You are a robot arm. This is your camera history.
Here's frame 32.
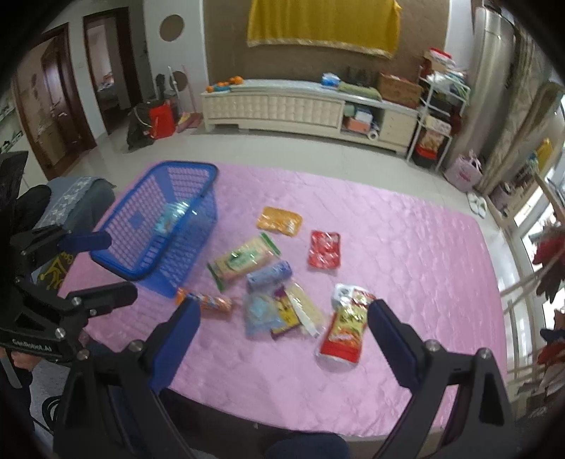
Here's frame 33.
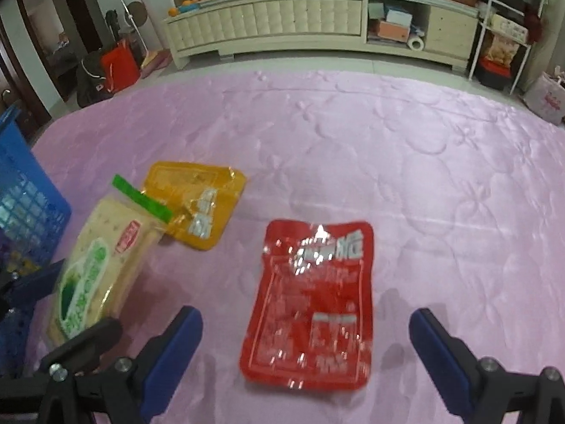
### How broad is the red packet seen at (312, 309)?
I'd say 2.4 inches.

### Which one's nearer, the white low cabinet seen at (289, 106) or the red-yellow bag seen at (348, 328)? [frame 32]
The red-yellow bag is nearer the lens.

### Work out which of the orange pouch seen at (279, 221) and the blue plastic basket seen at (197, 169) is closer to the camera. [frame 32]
The blue plastic basket is closest.

